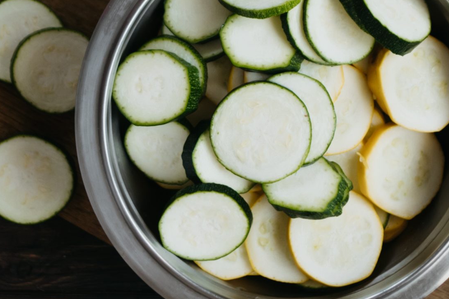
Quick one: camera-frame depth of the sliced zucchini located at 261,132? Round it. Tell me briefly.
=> Roughly 48 cm.
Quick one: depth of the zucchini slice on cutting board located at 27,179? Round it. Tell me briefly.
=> Roughly 56 cm.
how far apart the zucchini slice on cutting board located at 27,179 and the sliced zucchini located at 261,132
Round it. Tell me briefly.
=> Just about 17 cm.
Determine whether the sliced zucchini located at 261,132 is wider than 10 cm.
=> no
